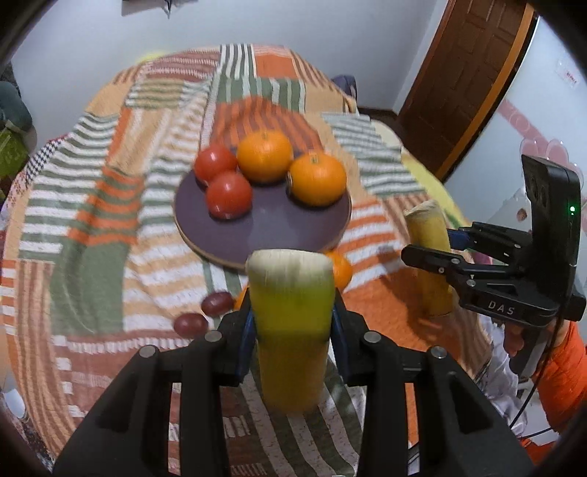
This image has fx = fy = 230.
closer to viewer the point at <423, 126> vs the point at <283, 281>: the point at <283, 281>
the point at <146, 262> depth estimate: 179 mm
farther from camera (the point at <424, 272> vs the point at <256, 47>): the point at <256, 47>
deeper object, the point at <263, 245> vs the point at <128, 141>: the point at <128, 141>
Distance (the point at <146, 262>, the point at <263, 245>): 115 mm
